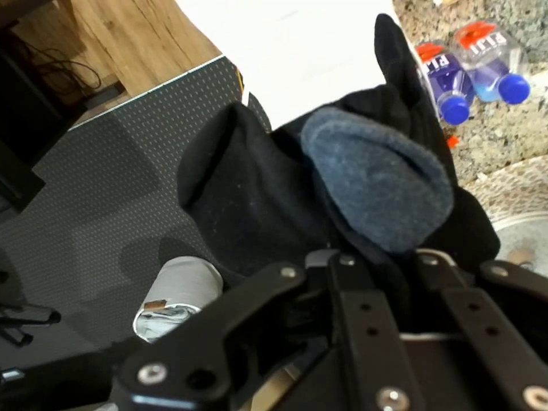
1. How far into the scene is the point at (35, 96), counting from the camera? (Unit: mm)
Approximately 1563 millimeters.
2. What depth does the camera see the point at (395, 263) at? (Unit: mm)
Its depth is about 134 millimeters.
3. Guess how far the point at (20, 64) is from the lens. (Unit: mm)
Estimated at 1558 millimeters.
4. Which is more close to camera, the point at (21, 314) or the point at (454, 108)?
The nearer one is the point at (454, 108).
